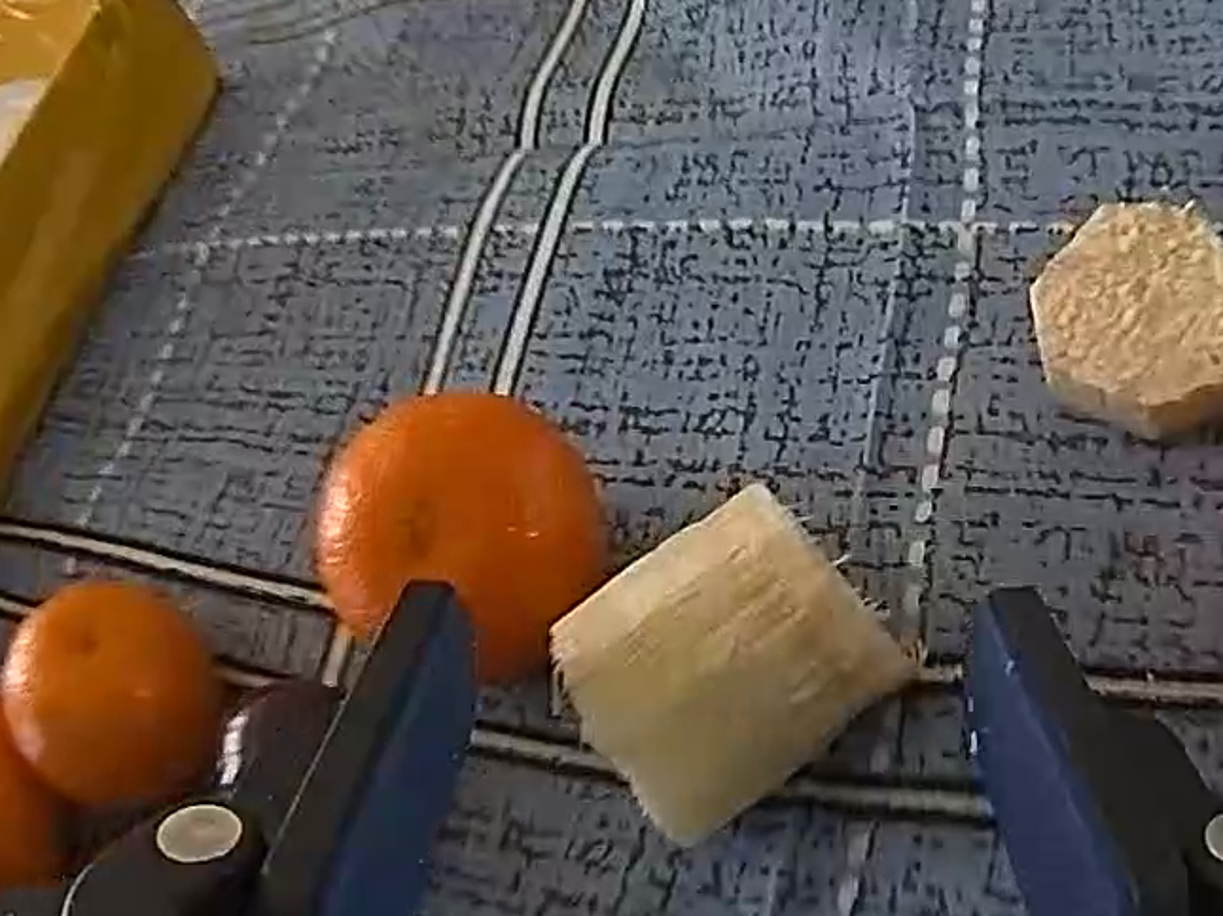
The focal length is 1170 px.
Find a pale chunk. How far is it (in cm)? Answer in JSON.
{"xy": [726, 653], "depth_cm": 11.8}
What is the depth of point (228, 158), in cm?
25.1
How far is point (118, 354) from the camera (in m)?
0.22
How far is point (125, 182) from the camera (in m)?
0.24
